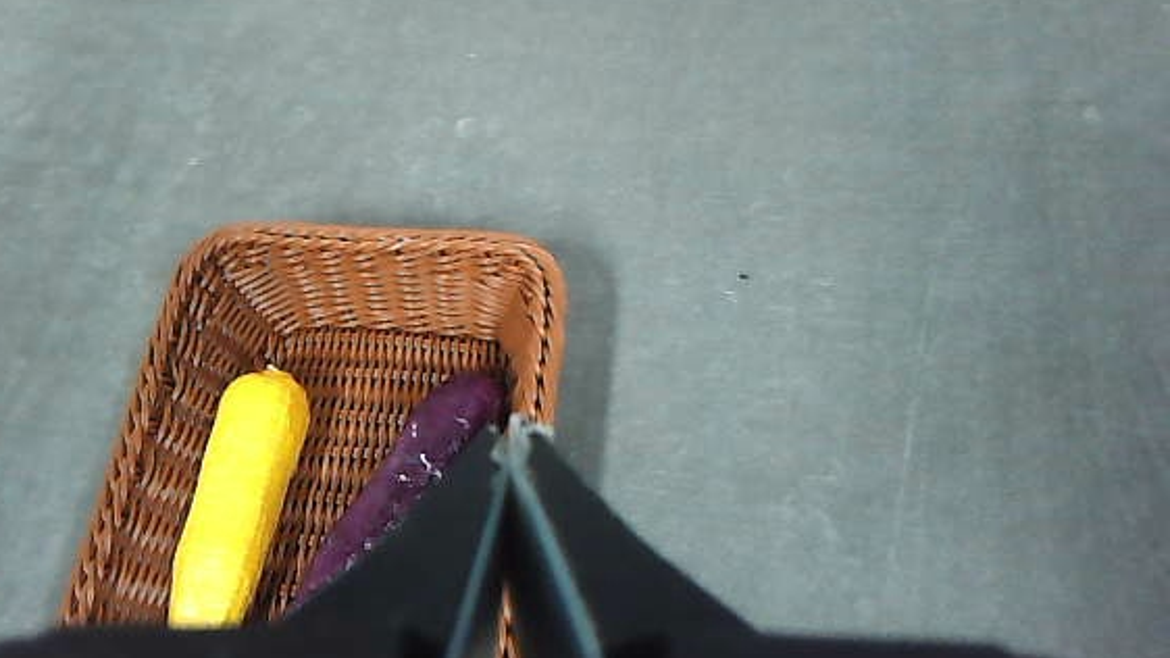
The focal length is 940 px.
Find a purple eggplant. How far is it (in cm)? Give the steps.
Pixel: (398, 479)
Edge pixels: (307, 570), (494, 374)
Apparent size = sqrt((494 - 307)^2 + (570 - 374)^2) = 271 px
True size ≈ 11.8 cm
Distance = focal length * true size / apparent size = 940 * 11.8 / 271 = 40.9 cm
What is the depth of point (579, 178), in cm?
54.4
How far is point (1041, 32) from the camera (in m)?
0.560
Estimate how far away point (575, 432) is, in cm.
47.1
